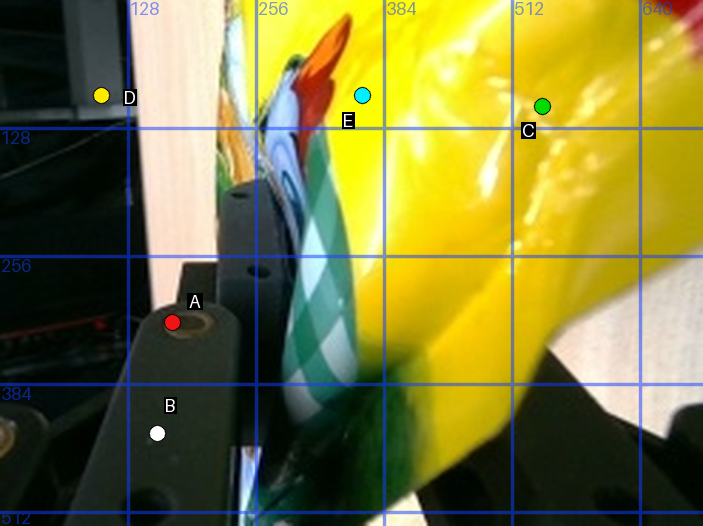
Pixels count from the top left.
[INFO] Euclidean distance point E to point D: 175.9 centimetres
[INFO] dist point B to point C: 4.6 centimetres
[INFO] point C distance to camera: 5.1 centimetres
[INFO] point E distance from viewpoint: 6.2 centimetres
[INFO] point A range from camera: 7.8 centimetres
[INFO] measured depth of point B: 6.0 centimetres
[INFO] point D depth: 161.5 centimetres
